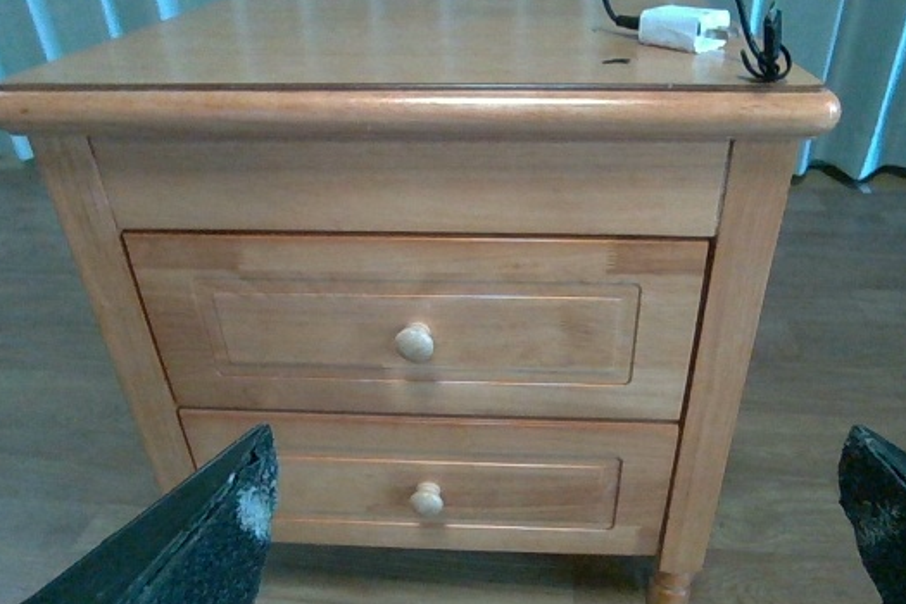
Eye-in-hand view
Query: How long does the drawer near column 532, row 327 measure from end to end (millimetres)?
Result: ~367 millimetres
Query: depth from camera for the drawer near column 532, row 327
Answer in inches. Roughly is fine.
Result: ~18 inches
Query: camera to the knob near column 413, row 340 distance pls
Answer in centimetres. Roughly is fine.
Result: ~44 centimetres
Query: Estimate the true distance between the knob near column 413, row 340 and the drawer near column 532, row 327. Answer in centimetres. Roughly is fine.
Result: ~8 centimetres
